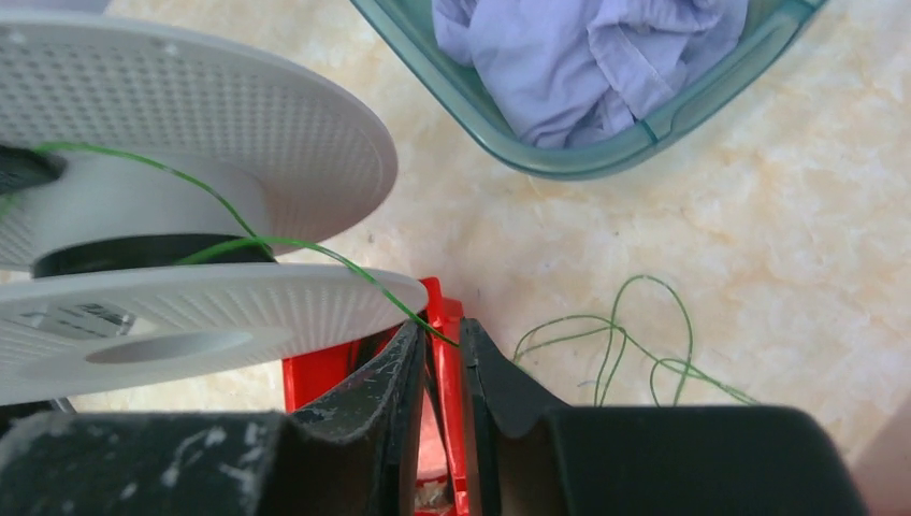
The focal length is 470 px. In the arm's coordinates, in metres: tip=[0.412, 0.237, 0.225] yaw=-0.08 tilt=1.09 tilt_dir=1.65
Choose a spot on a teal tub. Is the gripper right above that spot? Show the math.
Teal tub: pixel (400, 20)
Spot straight below the gripper: (529, 342)
Gap right in the image ≈ -0.072 m
Gap up in the image ≈ 0.222 m
Image right, in the arm's axes = (cos(yaw), sin(yaw)) = (cos(-0.08), sin(-0.08)) = (0.997, -0.080)
Image up, in the arm's axes = (-sin(yaw), cos(yaw)) = (0.080, 0.997)
Move = gap right × image right + gap up × image up = -0.072 × (0.997, -0.080) + 0.222 × (0.080, 0.997) = (-0.054, 0.227) m
Target = tip + move = (0.412, 0.237) + (-0.054, 0.227) = (0.358, 0.464) m
Distance to move = √((-0.054)² + 0.227²) = 0.233 m
Lined up (within 0.02 m)? 0.233 ≥ 0.02, so no
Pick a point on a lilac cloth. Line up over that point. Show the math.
Lilac cloth: pixel (580, 61)
Spot straight below the gripper: (529, 342)
Gap right in the image ≈ 0.048 m
Gap up in the image ≈ 0.183 m
Image right, in the arm's axes = (cos(yaw), sin(yaw)) = (cos(-0.08), sin(-0.08)) = (0.997, -0.080)
Image up, in the arm's axes = (-sin(yaw), cos(yaw)) = (0.080, 0.997)
Move = gap right × image right + gap up × image up = 0.048 × (0.997, -0.080) + 0.183 × (0.080, 0.997) = (0.062, 0.179) m
Target = tip + move = (0.412, 0.237) + (0.062, 0.179) = (0.474, 0.416) m
Distance to move = √(0.062² + 0.179²) = 0.189 m
Already lined up (within 0.02 m)? 0.189 ≥ 0.02, so no
